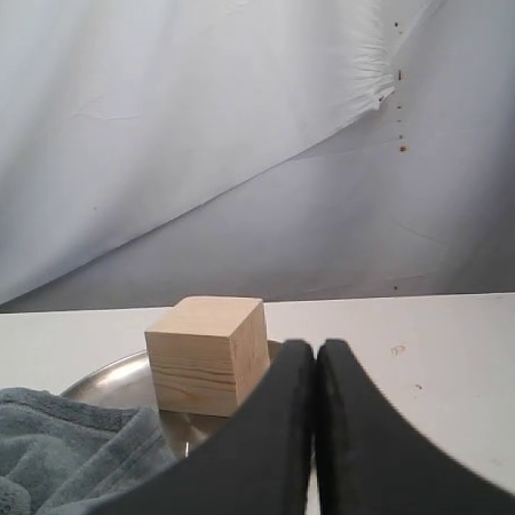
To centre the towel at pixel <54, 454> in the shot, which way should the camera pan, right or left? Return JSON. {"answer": "left"}
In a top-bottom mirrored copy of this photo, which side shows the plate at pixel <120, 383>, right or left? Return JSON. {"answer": "left"}
